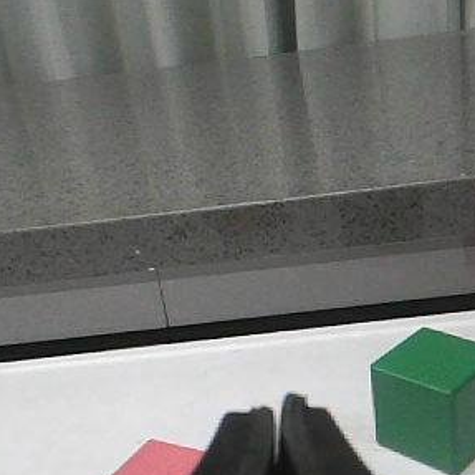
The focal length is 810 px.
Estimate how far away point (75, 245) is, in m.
0.526
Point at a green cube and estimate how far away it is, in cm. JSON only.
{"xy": [441, 381], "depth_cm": 39.0}
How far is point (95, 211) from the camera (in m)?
0.538
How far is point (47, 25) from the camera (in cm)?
106.3
